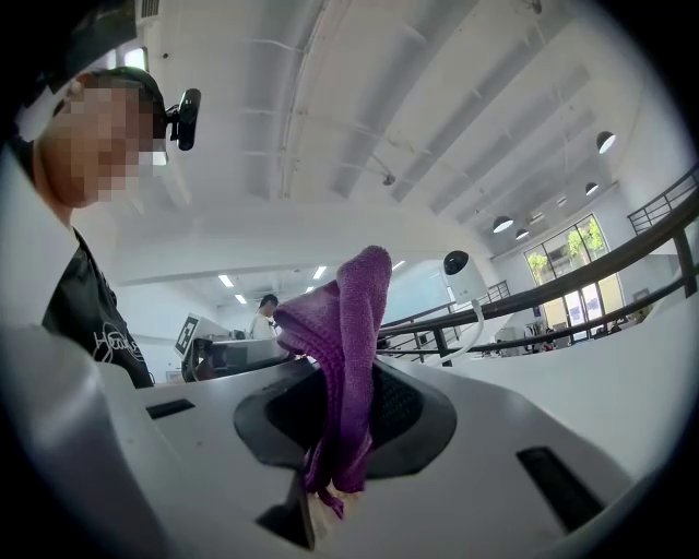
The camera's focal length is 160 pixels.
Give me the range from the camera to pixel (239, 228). 7.7 feet.
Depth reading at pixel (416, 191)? 13.1 feet.
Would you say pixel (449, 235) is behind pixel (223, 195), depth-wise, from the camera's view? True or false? True.
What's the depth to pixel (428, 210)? 15.6 feet.
